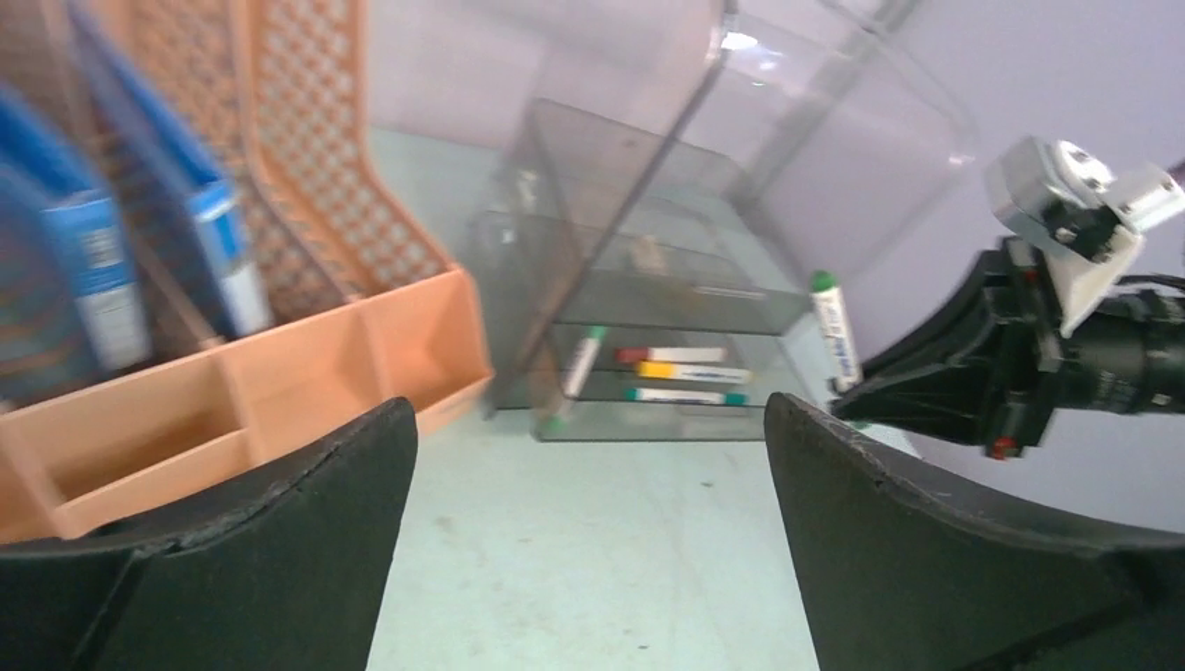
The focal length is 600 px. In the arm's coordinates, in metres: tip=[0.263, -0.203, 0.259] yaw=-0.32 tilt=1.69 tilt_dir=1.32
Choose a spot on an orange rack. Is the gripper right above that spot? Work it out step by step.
Orange rack: at (308, 350)
Where the gripper would land: below the picture
Gap right in the picture ≈ -0.087 m
Gap up in the picture ≈ 0.149 m
Picture right, in the arm's axes = (cos(yaw), sin(yaw)) = (cos(-0.32), sin(-0.32)) = (0.949, -0.315)
Picture up, in the arm's axes = (-sin(yaw), cos(yaw)) = (0.315, 0.949)
Move = gap right * picture right + gap up * picture up = -0.087 * (0.949, -0.315) + 0.149 * (0.315, 0.949) = (-0.036, 0.169) m
Goal = tip + move = (0.263, -0.203) + (-0.036, 0.169) = (0.227, -0.034) m
Length of the move = sqrt((-0.036)^2 + 0.169^2) = 0.173 m
Lined up (within 0.02 m)? 0.173 >= 0.02, so no
